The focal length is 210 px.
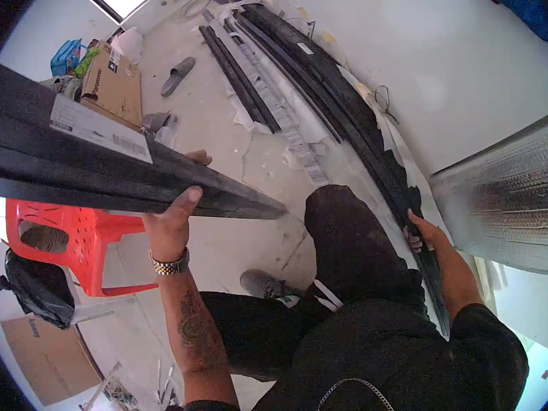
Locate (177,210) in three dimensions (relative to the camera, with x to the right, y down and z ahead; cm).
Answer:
(-10.8, 0.5, 21.6)

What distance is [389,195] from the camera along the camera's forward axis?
0.665 m

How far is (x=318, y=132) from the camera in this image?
2.462 ft

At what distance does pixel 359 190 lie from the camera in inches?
28.54

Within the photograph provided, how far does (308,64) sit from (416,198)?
2.297 ft

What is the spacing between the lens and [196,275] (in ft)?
2.766

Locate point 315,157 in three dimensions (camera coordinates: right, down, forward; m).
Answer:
(0.153, -0.177, 0.749)

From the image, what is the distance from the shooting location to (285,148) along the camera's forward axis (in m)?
0.792

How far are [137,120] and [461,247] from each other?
1642 millimetres

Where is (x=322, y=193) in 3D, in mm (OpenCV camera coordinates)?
(139, -34, 596)

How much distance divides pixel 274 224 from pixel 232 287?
310mm

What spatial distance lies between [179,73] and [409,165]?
4.067 feet

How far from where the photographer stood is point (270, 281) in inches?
28.83

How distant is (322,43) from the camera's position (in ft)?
2.461

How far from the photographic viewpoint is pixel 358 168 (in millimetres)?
725

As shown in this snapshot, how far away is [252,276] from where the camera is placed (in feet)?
2.471
